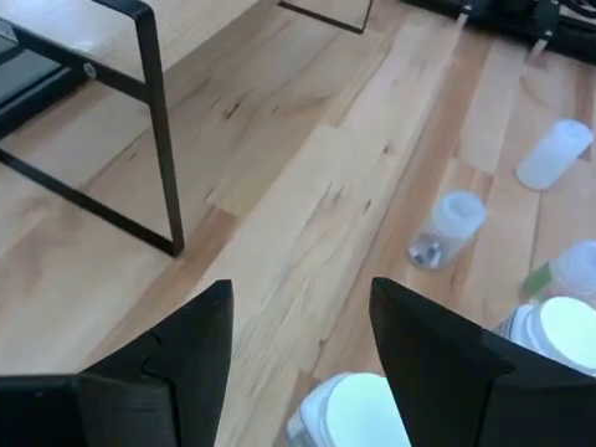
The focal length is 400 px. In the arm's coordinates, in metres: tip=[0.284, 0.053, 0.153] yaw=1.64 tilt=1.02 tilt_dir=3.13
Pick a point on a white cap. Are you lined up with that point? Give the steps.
White cap: pixel (457, 212)
Where the gripper would land, going straight down: (248, 431)
Gap right in the picture ≈ 0.135 m
Gap up in the picture ≈ 0.126 m
Picture right, in the arm's axes = (cos(yaw), sin(yaw)) = (cos(1.64), sin(1.64)) = (-0.069, 0.998)
Picture up, in the arm's axes = (-sin(yaw), cos(yaw)) = (-0.998, -0.069)
Move = gap right × picture right + gap up × picture up = 0.135 × (-0.069, 0.998) + 0.126 × (-0.998, -0.069) = (-0.135, 0.126) m
Goal = tip + move = (0.284, 0.053) + (-0.135, 0.126) = (0.149, 0.179) m
Distance to move = √((-0.135)² + 0.126²) = 0.185 m
Lined up (within 0.02 m)? 0.185 ≥ 0.02, so no
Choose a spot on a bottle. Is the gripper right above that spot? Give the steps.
Bottle: pixel (581, 273)
Where the gripper would land, going straight down: (248, 431)
Gap right in the picture ≈ 0.212 m
Gap up in the picture ≈ 0.085 m
Picture right, in the arm's axes = (cos(yaw), sin(yaw)) = (cos(1.64), sin(1.64)) = (-0.069, 0.998)
Picture up, in the arm's axes = (-sin(yaw), cos(yaw)) = (-0.998, -0.069)
Move = gap right × picture right + gap up × picture up = 0.212 × (-0.069, 0.998) + 0.085 × (-0.998, -0.069) = (-0.099, 0.206) m
Goal = tip + move = (0.284, 0.053) + (-0.099, 0.206) = (0.185, 0.259) m
Distance to move = √((-0.099)² + 0.206²) = 0.229 m
Lined up (within 0.02 m)? 0.229 ≥ 0.02, so no
